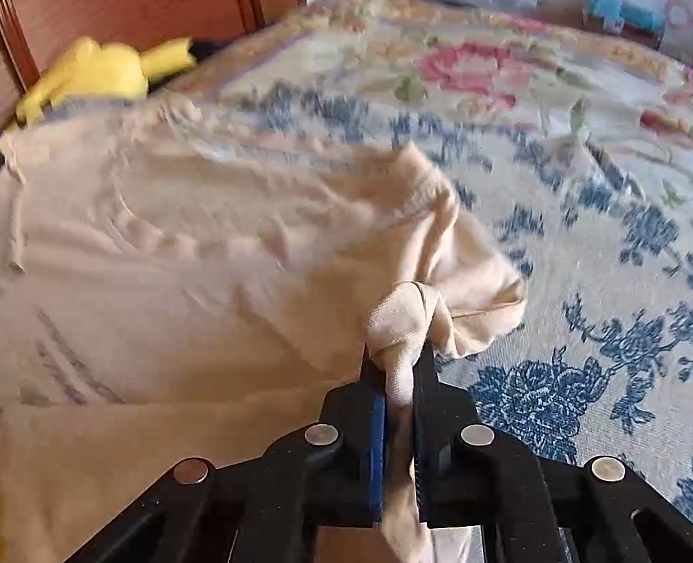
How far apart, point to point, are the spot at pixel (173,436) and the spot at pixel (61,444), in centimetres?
6.1 centimeters
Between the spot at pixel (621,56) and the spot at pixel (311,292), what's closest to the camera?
the spot at pixel (311,292)
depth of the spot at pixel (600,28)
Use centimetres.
114.0 centimeters
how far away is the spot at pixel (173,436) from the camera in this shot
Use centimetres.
14.0 centimeters
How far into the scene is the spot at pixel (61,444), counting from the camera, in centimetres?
14.2 centimeters
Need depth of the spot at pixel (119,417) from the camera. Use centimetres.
14.8 centimeters
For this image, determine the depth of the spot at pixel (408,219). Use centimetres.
18.0 centimeters
